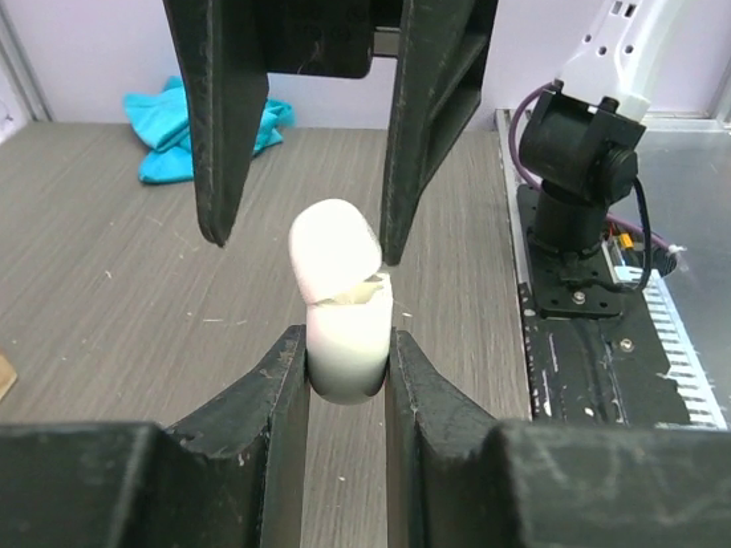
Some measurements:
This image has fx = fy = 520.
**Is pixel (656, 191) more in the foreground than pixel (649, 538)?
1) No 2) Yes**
1

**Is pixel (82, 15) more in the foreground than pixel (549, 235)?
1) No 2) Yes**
1

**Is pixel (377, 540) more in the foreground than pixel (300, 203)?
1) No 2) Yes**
2

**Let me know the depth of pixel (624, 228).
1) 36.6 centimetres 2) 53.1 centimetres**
2

